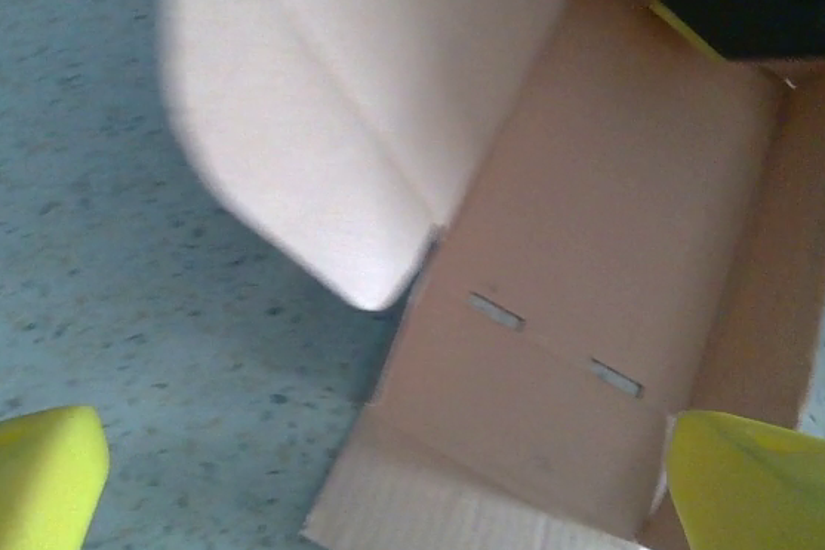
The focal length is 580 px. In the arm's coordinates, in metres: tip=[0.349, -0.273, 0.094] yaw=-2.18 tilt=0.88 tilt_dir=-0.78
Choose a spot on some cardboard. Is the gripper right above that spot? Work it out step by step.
Cardboard: at (628, 272)
Spot straight below the gripper: (329, 449)
Offset right in the image ≈ 0.104 m
Offset up in the image ≈ 0.059 m
Image right, in the arm's axes = (cos(yaw), sin(yaw)) = (cos(-2.18), sin(-2.18)) = (-0.572, -0.820)
Image up, in the arm's axes = (-sin(yaw), cos(yaw)) = (0.820, -0.572)
Move = offset right · image right + offset up · image up = 0.104 · (-0.572, -0.820) + 0.059 · (0.820, -0.572) = (-0.011, -0.119) m
Goal = tip + move = (0.349, -0.273) + (-0.011, -0.119) = (0.338, -0.392) m
Length of the move = √((-0.011)² + (-0.119)²) = 0.120 m
Lined up (within 0.02 m)? 0.120 ≥ 0.02, so no
